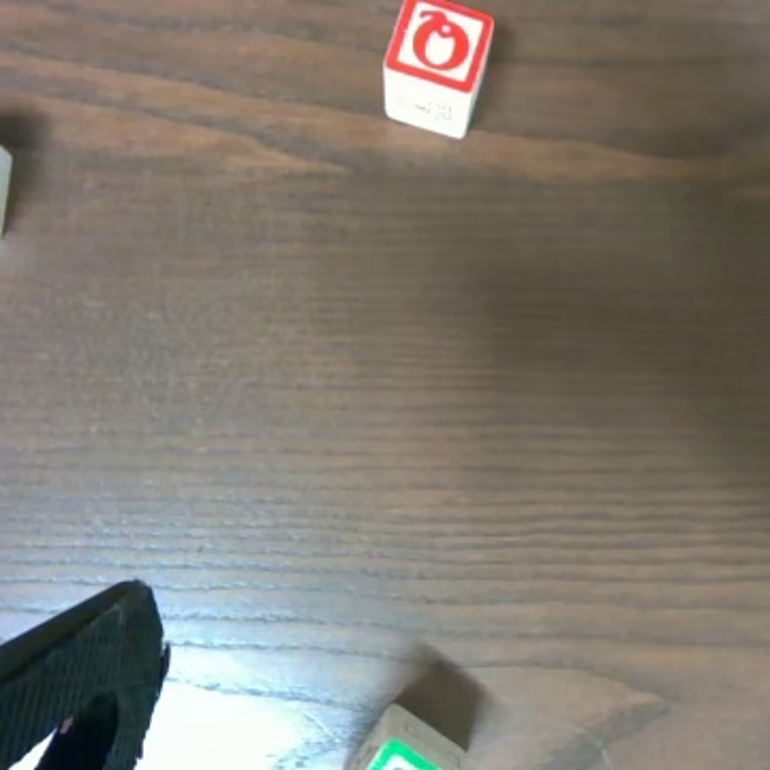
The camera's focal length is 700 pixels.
How far past the fingertips, in the pointing direction, is the cube @ 439,43?
approx. 174 millimeters
how much do we translate the arm in the plane perpendicular to the gripper's axis to target the cube @ 439,43
17 millimeters left, 78 millimeters up
